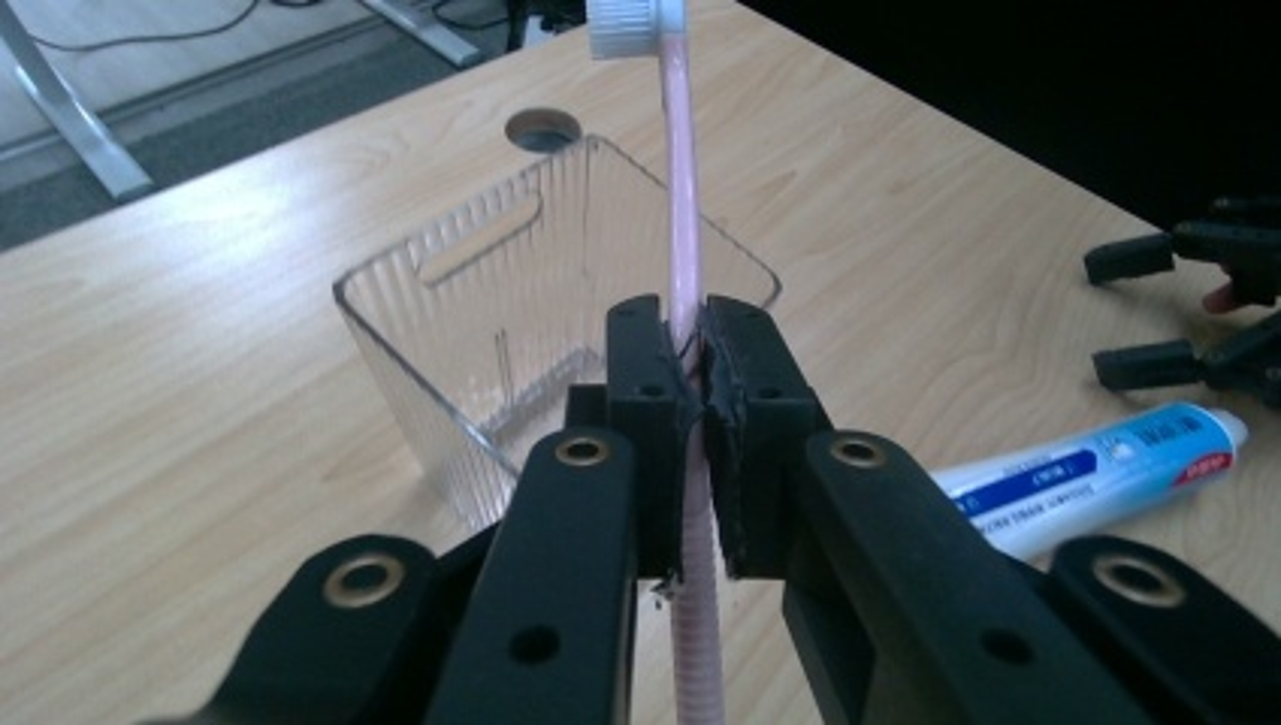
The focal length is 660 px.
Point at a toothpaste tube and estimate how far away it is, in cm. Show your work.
Position in the image: (1037, 493)
Edges: (1083, 432), (1109, 522)
Apparent size = sqrt((1109 - 1083)^2 + (522 - 432)^2) = 94 px
Real size: about 3.9 cm
Distance = focal length * real size / apparent size = 660 * 3.9 / 94 = 27.4 cm
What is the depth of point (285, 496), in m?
0.264
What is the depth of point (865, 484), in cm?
7.0
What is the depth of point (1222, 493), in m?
0.312
